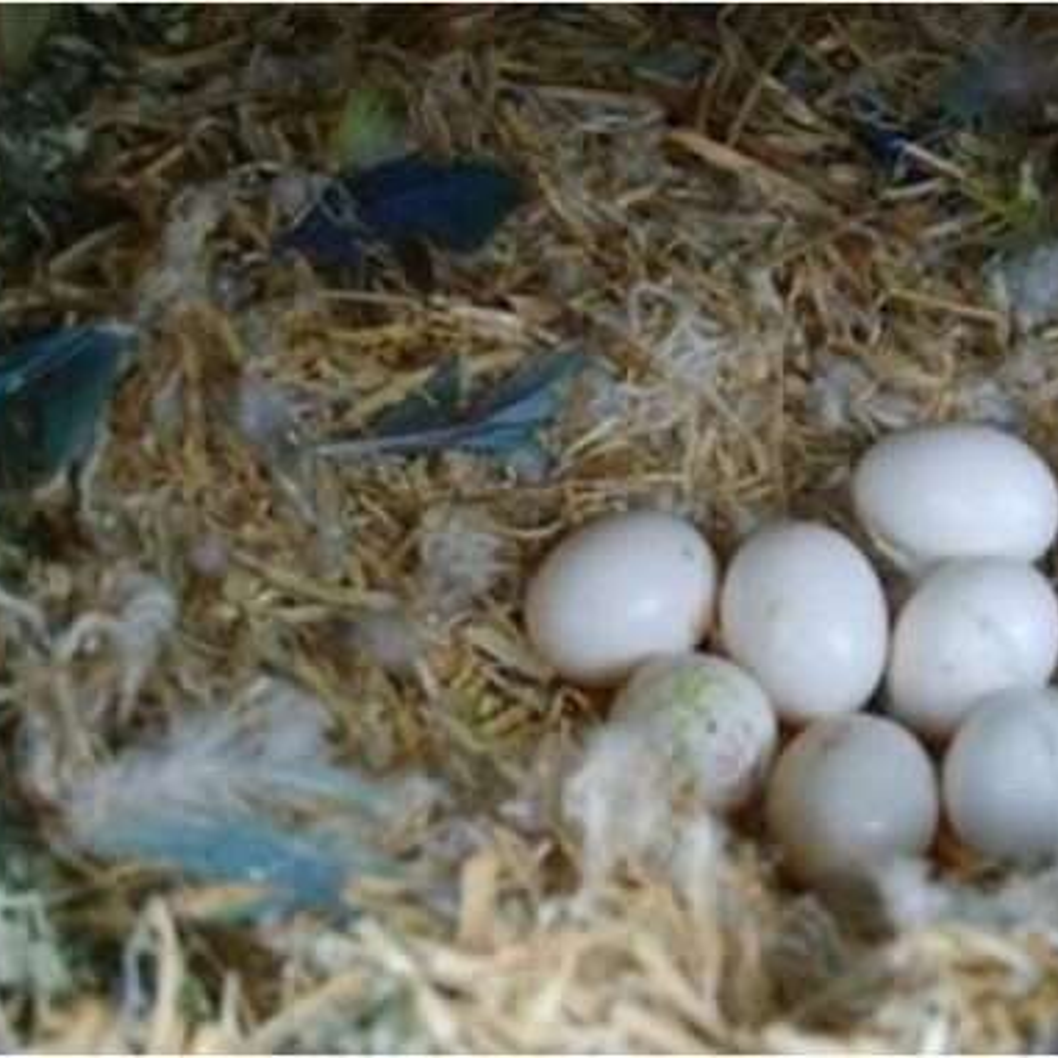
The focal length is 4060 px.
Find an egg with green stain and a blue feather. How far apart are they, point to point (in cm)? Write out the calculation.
Egg with green stain: at (703, 723), depth ≈ 53.9 cm
Blue feather: at (237, 853), depth ≈ 48.9 cm
Offset in the image plane ≈ 5.7 cm
Depth offset = 53.9 - 48.9 = 5.0 cm
Distance = √(offset in the image plane² + depth offset²) = √(5.7² + 5.0²) = 7.6 cm
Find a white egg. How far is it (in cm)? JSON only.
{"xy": [956, 495], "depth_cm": 56.3}
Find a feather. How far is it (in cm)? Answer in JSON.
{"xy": [234, 803], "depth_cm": 50.3}
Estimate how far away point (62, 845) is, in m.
0.50
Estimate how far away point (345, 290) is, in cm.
59.3
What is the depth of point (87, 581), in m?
0.54
